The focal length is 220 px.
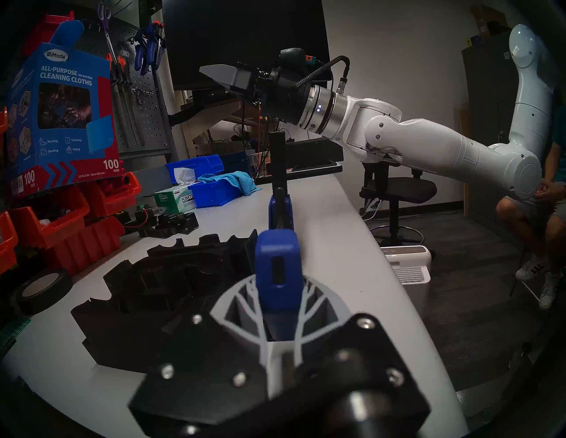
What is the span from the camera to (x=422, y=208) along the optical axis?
8.008ft

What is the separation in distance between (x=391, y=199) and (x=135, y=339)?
1544 mm

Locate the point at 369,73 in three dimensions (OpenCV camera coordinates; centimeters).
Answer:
(90.6, -152.9, 203.5)

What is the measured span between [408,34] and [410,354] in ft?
9.640

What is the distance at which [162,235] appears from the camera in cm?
45.0

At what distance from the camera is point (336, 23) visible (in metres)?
1.894

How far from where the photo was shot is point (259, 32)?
0.656m

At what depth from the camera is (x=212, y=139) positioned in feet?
4.548

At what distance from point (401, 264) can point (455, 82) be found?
7.691 feet

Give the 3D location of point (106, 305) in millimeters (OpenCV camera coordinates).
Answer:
(-135, 66, 143)

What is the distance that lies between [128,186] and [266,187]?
0.497m

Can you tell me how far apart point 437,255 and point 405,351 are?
1879 mm

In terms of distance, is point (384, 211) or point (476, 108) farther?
point (384, 211)

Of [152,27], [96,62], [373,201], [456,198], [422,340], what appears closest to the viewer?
[422,340]

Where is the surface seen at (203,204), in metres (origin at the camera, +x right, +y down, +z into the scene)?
(-0.250, -0.051, 0.670)

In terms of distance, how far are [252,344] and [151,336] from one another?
0.318 feet

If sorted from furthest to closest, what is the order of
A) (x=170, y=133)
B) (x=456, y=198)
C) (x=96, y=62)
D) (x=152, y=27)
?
(x=456, y=198) → (x=170, y=133) → (x=152, y=27) → (x=96, y=62)

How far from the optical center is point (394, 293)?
7.33 inches

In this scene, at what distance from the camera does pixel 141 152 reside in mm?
674

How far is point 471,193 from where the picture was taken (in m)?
2.093

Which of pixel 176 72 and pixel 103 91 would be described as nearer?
pixel 103 91

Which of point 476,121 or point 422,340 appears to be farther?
point 476,121

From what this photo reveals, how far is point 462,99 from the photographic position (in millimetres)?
1968
